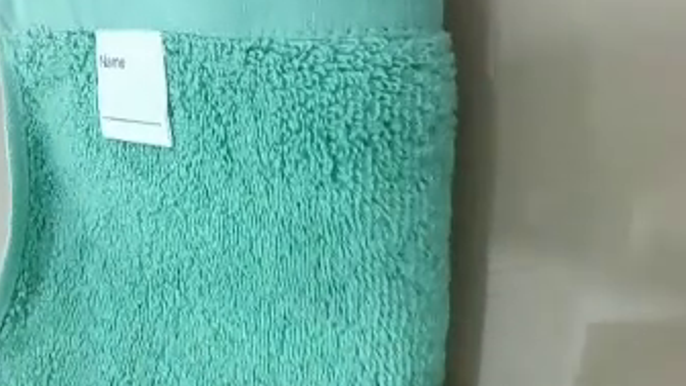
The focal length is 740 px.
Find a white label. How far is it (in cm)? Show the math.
Position in the image: (131, 105)
Edge pixels: (129, 31), (136, 142)
Apparent size = √((136 - 129)² + (142 - 31)²) = 111 px
Actual size ≈ 3.0 cm
Depth = focal length · actual size / apparent size = 740 · 3.0 / 111 = 20.0 cm
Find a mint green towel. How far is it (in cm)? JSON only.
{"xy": [231, 293], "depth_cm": 19.0}
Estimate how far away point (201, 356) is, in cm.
19.7
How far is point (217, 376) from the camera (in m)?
0.195
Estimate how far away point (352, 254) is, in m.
0.164
